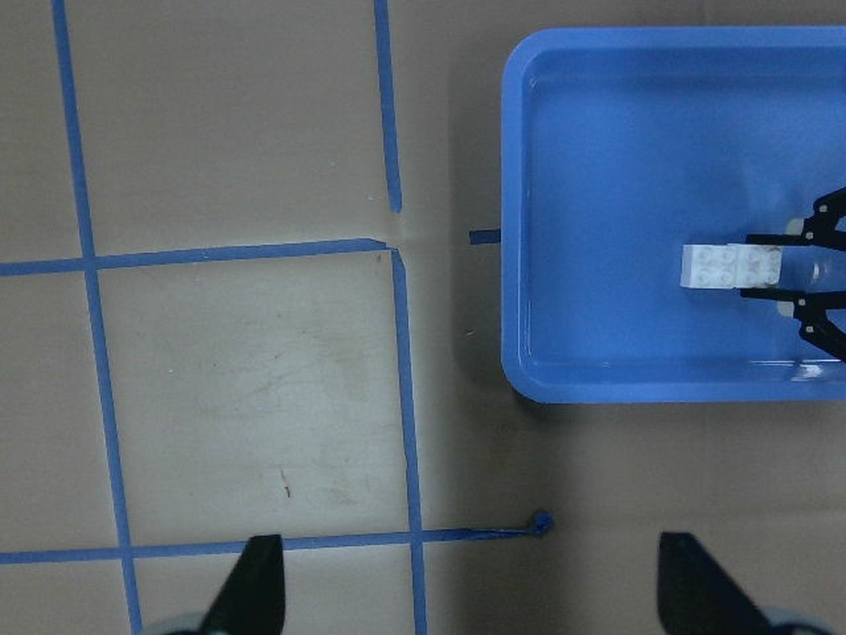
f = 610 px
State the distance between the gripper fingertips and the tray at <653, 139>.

Approximately 39.0 cm

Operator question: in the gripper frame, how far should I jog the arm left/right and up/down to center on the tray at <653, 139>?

15.5 cm right; 15.8 cm up

